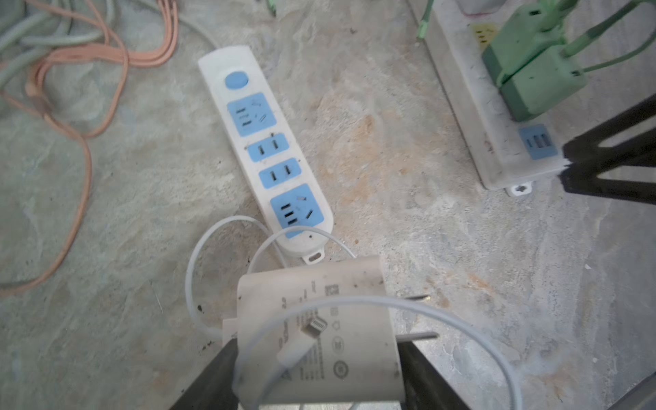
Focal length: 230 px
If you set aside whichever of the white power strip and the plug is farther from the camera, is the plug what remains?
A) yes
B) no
A)
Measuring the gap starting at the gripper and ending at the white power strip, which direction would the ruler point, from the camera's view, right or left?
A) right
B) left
B)
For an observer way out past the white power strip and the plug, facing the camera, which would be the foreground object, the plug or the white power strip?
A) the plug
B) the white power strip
B)
